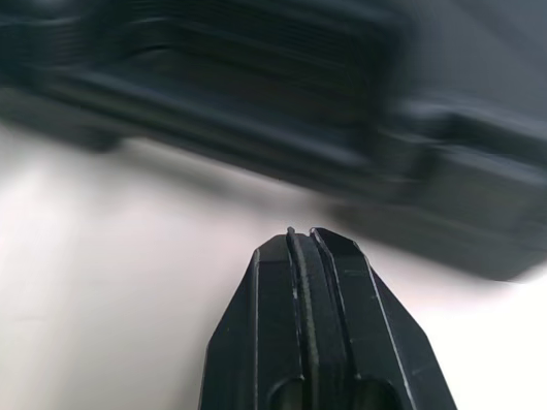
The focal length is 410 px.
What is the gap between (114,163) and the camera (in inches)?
5.72

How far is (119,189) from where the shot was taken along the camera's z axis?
0.458 ft

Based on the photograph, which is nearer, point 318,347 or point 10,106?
point 318,347

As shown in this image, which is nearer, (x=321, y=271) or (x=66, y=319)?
(x=321, y=271)

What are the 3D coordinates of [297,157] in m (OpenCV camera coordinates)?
(0.006, -0.012, 0.100)

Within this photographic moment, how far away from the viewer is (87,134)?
0.136 m

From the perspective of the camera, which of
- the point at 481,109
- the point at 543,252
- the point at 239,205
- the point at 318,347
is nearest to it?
the point at 318,347

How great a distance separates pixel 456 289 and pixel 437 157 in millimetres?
57

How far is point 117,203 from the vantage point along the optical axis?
0.137 meters

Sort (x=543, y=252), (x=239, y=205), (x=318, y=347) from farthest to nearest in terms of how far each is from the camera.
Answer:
(x=239, y=205) > (x=543, y=252) > (x=318, y=347)

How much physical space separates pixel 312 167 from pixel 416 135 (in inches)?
1.02

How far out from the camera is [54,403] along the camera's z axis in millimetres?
104

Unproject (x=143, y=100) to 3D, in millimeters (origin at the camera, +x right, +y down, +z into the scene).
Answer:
(-33, -27, 104)

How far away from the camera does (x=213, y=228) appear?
13.2 centimetres

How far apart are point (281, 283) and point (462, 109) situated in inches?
2.20

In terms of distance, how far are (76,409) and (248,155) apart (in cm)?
7.9

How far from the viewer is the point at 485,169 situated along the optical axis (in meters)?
0.090

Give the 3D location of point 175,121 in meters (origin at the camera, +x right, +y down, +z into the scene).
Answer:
(-0.026, -0.022, 0.106)

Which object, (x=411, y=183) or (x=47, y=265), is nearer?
(x=411, y=183)

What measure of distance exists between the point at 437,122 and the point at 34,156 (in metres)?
0.135

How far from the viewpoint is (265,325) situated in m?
0.061

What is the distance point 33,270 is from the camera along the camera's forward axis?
4.81 inches

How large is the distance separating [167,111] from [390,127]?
55mm
